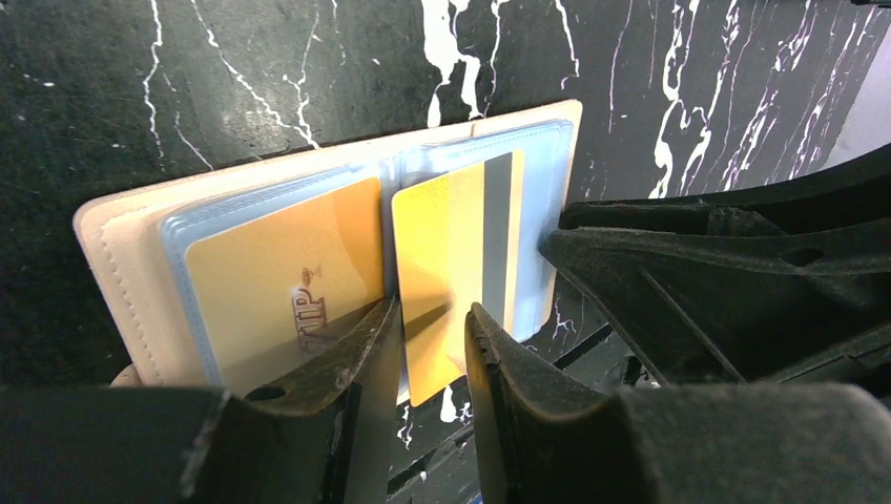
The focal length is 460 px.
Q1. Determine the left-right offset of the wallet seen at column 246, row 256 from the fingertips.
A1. Maybe 1.7 inches to the left.

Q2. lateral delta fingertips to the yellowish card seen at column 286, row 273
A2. For the yellowish card seen at column 286, row 273: 1.4 inches to the left.

